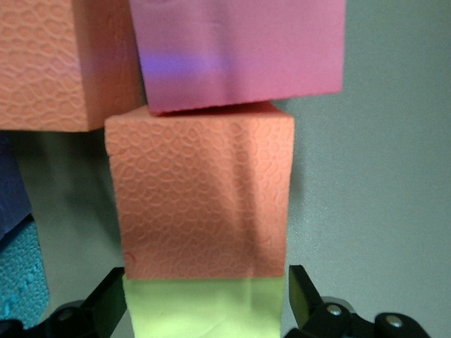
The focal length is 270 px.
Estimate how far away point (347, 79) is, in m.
0.141
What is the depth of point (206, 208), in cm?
9.5
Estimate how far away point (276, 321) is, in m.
0.114
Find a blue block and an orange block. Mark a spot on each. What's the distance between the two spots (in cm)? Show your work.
Blue block: pixel (24, 291), depth ≈ 14.6 cm
Orange block: pixel (201, 177), depth ≈ 9.1 cm
Offset across the image ≈ 11.9 cm
Depth offset = 14.6 - 9.1 = 5.5 cm
Distance = √(offset across the image² + depth offset²) = √(11.9² + 5.5²) = 13.1 cm
